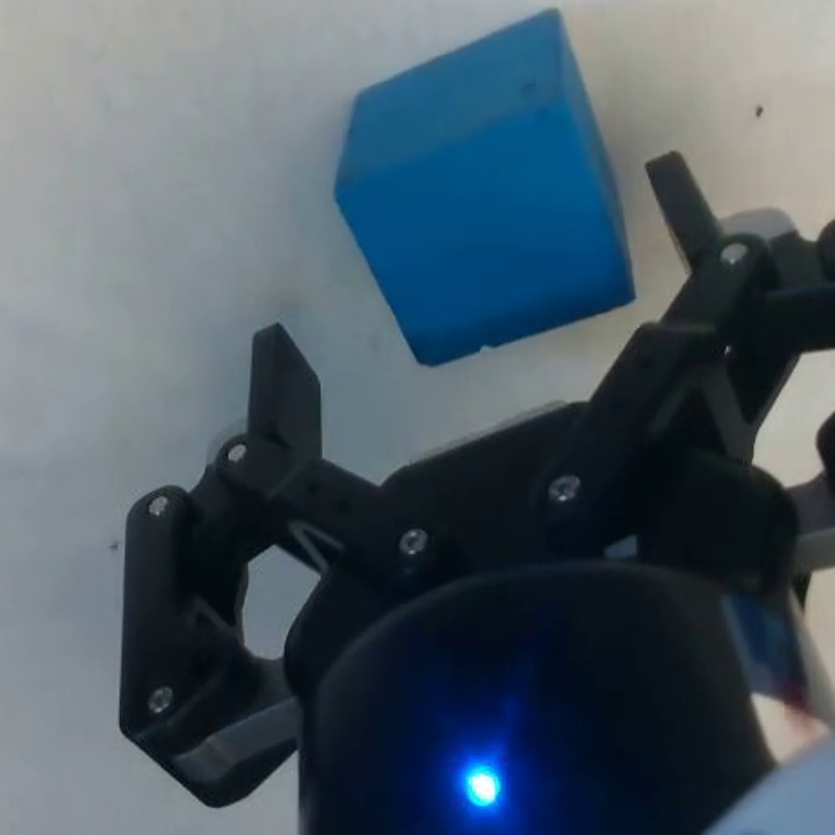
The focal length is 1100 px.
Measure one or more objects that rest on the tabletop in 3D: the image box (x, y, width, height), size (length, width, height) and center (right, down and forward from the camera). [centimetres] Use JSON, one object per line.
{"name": "blue cube", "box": [335, 11, 299, 353], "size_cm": [5.0, 4.8, 5.3], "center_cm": [1.6, -5.2, 24.6]}

